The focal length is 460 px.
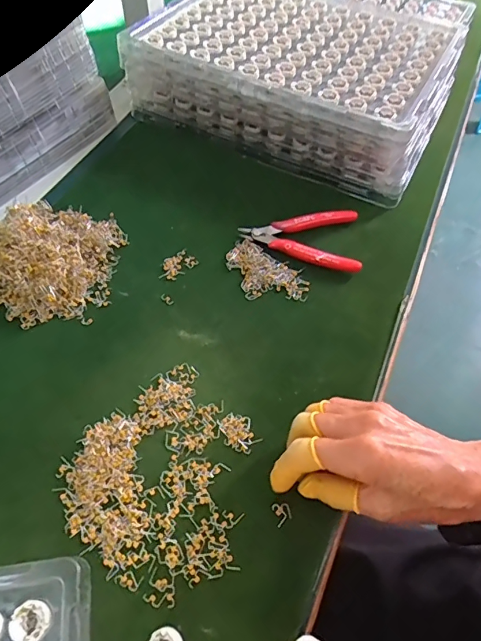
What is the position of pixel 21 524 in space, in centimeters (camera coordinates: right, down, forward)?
(-15.2, 14.2, 32.1)

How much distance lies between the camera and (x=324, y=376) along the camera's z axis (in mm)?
392

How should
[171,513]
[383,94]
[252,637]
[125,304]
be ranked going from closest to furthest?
[252,637] < [171,513] < [125,304] < [383,94]

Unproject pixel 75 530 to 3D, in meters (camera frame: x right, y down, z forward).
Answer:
(-0.114, 0.145, 0.320)

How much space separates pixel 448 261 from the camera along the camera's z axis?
4.616 ft

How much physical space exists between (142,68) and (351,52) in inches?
9.66

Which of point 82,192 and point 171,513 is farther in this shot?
point 82,192

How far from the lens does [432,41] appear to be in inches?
22.05

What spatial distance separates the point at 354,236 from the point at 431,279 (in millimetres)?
1010

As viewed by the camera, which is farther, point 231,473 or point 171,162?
point 171,162

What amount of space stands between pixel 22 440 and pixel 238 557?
184 mm

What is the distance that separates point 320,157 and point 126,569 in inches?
17.37

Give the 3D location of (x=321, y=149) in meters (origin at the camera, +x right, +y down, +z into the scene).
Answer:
(0.090, -0.191, 0.516)

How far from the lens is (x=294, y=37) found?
55.9 centimetres

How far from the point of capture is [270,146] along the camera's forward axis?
1.767 feet

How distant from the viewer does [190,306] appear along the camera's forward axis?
16.98 inches

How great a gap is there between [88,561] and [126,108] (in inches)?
19.94

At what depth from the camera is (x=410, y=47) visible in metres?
0.550

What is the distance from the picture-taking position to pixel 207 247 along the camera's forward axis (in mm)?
466

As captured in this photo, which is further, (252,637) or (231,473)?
(231,473)

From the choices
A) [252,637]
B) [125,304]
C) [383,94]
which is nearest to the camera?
[252,637]

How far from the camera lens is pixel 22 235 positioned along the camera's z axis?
1.340ft

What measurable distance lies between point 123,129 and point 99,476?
1.408 feet
